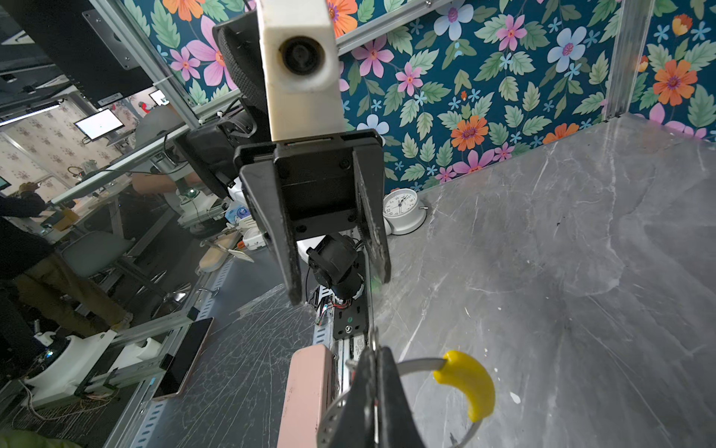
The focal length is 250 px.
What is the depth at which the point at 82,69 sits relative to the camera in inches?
22.43

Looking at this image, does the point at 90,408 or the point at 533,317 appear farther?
the point at 90,408

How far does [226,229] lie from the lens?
848 millimetres

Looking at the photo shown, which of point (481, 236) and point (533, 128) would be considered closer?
point (481, 236)

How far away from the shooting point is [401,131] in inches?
27.45

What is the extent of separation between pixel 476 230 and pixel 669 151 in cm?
41.0

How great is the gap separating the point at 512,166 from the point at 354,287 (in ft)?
1.600

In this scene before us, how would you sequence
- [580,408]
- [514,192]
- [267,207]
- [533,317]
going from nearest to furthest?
[267,207], [580,408], [533,317], [514,192]

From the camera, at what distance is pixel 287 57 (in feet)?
0.385

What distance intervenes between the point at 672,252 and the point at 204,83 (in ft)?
3.090

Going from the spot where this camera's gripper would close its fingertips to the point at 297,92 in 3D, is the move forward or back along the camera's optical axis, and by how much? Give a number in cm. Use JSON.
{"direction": "forward", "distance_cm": 3.4}

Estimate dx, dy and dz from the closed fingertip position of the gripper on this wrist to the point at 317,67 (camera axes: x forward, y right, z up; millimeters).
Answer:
(29, -27, 119)

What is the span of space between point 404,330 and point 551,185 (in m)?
0.436

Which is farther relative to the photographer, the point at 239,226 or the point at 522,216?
the point at 239,226

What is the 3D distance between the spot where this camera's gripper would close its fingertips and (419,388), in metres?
0.350

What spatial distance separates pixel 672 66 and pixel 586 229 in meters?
0.410

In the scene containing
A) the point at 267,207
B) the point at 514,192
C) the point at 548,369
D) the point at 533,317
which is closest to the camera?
the point at 267,207

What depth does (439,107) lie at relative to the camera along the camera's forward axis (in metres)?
0.667

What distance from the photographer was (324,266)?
1.478 ft

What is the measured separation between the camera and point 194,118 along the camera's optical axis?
607 millimetres

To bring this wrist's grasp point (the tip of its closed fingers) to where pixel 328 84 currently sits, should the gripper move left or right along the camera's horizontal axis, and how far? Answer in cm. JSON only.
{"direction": "left", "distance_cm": 2.3}

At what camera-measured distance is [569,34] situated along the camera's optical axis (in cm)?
59.0

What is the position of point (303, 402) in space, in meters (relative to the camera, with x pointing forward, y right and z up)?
(0.387, -0.111, -0.268)

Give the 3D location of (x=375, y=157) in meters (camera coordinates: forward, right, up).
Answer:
(0.167, 0.000, 0.036)

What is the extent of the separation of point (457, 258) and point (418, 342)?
0.176 metres

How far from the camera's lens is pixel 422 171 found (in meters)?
0.769

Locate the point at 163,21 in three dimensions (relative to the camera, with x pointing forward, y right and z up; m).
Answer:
(0.521, -0.440, 0.377)
